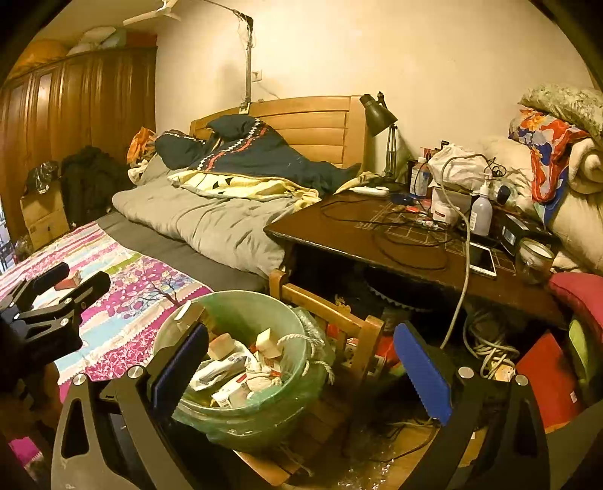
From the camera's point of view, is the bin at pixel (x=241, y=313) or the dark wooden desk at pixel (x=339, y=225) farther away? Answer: The dark wooden desk
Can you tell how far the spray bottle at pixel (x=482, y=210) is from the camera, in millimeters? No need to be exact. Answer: 473 mm
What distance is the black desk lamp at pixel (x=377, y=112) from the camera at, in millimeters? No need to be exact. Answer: 683 mm
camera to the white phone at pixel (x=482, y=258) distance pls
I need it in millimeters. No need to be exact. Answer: 415 mm
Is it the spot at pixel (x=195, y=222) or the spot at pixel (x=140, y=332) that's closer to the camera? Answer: The spot at pixel (x=140, y=332)
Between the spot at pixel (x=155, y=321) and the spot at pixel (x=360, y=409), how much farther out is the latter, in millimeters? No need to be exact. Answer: 61 mm
